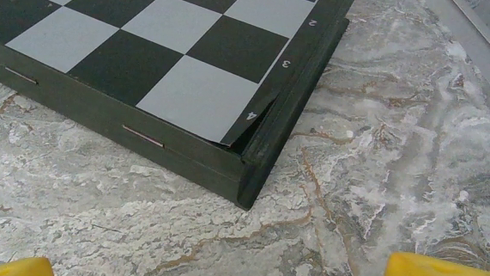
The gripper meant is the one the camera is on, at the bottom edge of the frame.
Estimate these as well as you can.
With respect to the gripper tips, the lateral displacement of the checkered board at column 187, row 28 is 16 millimeters left.
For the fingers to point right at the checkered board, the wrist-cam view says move up.
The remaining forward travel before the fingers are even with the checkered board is 116 millimeters.
